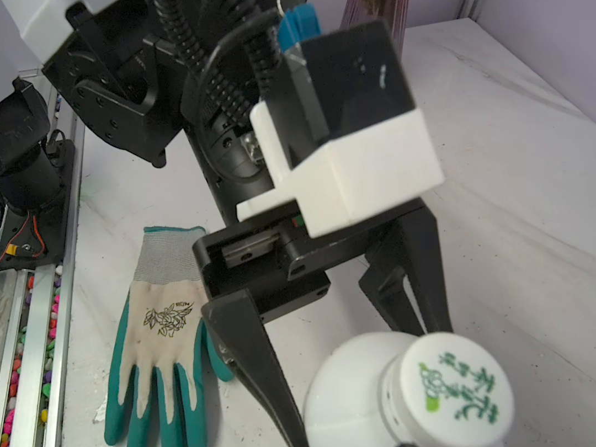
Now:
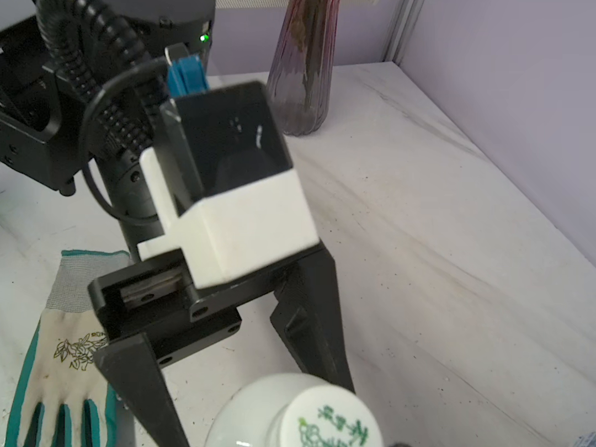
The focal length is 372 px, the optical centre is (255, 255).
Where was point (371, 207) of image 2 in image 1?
[449, 175]
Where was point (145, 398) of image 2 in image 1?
[251, 350]
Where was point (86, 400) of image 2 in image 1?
[175, 364]
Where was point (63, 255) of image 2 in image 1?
[146, 231]
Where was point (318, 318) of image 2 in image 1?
[422, 276]
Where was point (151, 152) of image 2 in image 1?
[262, 106]
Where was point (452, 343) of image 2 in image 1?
[547, 317]
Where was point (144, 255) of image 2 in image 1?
[244, 215]
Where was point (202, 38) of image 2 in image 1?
out of view
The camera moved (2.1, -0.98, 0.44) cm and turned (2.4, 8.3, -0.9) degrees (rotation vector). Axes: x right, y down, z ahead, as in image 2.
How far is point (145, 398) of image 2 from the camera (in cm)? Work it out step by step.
Same point in image 1: (251, 350)
Lens distortion: small, but non-square pixels can throw off triangulation
Depth ≈ 14.2 cm
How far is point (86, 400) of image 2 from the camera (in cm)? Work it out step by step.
Same point in image 1: (175, 364)
Lens distortion: small, but non-square pixels can throw off triangulation
Depth ≈ 30.8 cm
